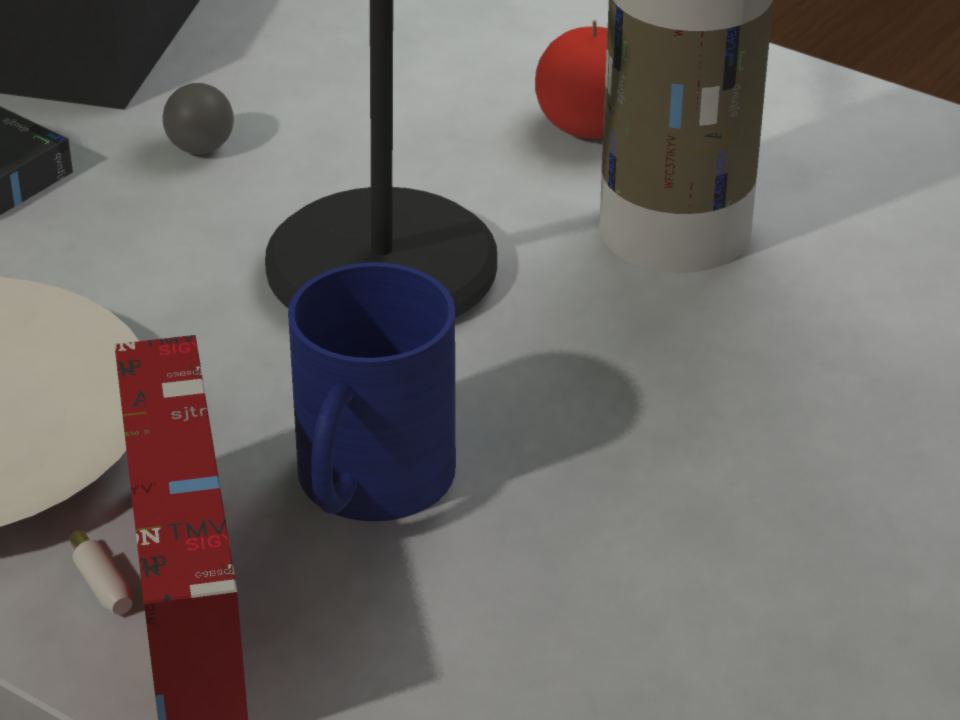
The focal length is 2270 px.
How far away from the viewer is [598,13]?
1.512 metres

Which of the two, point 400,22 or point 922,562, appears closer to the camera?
point 922,562

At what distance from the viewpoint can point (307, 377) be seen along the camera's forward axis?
1072mm

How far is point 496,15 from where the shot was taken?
4.951 feet

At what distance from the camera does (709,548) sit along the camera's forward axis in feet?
3.595

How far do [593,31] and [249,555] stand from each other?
43.2 cm

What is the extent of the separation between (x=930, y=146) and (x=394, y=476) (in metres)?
0.467

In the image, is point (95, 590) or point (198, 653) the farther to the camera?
point (95, 590)

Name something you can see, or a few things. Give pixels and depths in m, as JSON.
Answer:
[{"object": "ball", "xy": [198, 118], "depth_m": 1.343}, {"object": "plug", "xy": [101, 573], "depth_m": 1.059}]

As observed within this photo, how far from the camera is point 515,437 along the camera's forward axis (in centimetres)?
116.2

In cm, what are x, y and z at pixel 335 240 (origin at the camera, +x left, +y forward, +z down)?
(8.1, 126.9, -6.7)

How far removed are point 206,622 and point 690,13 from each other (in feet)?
1.416

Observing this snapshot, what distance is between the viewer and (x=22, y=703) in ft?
3.352

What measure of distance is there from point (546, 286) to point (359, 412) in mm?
228

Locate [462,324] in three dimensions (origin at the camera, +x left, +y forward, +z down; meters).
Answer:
(0.010, 1.238, -0.019)

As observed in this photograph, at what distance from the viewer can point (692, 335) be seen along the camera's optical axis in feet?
4.037

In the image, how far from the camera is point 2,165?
1.316 meters

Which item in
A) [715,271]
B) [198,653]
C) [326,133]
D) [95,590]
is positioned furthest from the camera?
[326,133]
